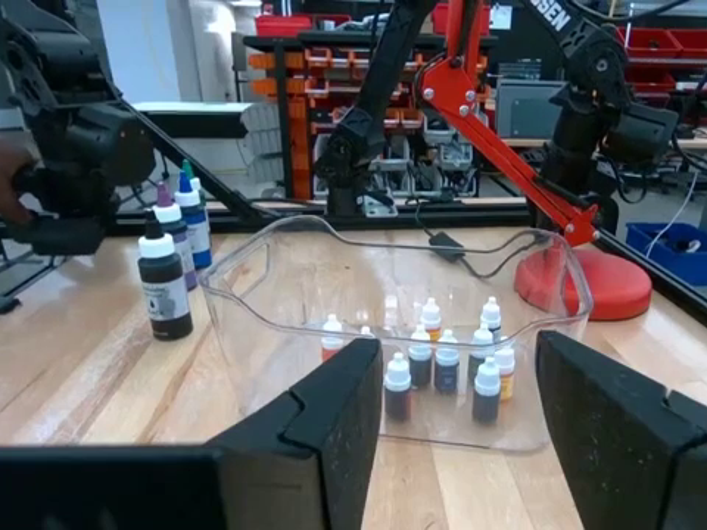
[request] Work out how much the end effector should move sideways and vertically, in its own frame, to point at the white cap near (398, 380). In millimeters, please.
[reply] 21 left and 117 down
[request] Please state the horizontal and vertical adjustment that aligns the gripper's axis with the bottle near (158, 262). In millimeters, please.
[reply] 238 left and 87 down
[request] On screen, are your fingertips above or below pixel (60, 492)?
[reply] above
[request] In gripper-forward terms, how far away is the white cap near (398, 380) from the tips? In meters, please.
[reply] 0.161
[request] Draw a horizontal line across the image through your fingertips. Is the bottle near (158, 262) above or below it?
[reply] above
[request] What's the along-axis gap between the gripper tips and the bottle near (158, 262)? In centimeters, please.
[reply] 29.6
